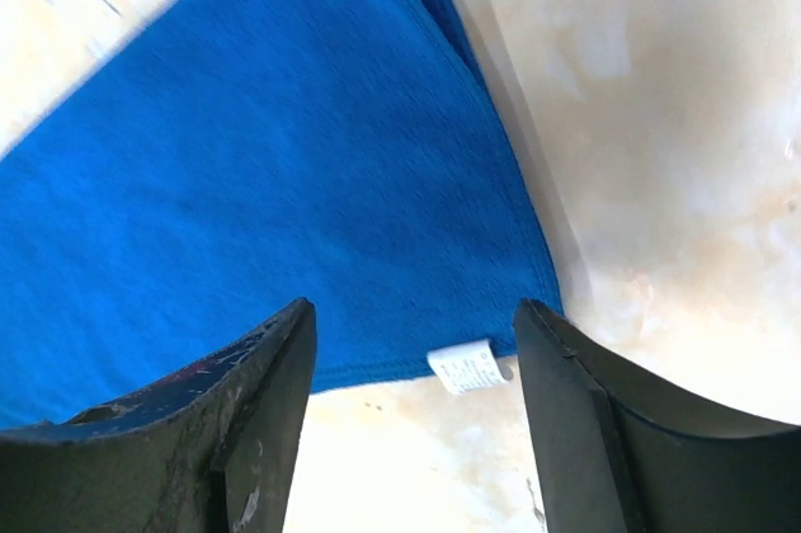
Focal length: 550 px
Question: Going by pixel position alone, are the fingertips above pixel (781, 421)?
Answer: Yes.

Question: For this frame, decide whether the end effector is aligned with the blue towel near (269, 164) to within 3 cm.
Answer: No

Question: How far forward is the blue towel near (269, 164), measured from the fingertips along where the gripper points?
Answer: Close to 0.07 m.

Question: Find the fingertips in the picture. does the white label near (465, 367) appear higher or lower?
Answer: In the picture, the white label near (465, 367) appears lower than the fingertips.

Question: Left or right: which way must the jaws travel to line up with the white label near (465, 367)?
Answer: Going by the photo, right.

